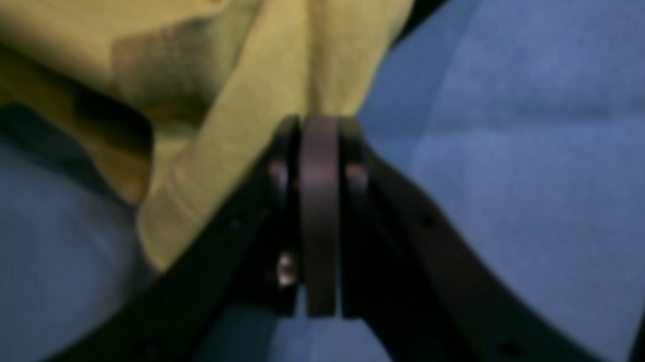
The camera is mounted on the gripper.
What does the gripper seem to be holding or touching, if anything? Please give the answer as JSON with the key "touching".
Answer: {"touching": "yellowish cloth"}
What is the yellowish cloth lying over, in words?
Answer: The yellowish cloth is lying over a bluish-grey surface.
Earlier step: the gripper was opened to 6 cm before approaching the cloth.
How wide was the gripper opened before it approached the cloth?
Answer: The gripper was opened to 6 cm.
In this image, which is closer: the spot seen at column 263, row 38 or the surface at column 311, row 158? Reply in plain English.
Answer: I'd say the surface at column 311, row 158.
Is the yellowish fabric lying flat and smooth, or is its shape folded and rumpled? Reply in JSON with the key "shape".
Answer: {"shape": "folded and rumpled"}
